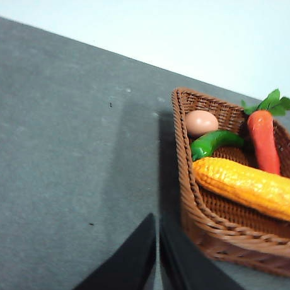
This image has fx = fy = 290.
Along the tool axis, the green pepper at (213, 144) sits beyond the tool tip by 260 mm.
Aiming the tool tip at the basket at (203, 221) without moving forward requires 34 mm to the right and 56 mm down.
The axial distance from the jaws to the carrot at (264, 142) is 291 mm.
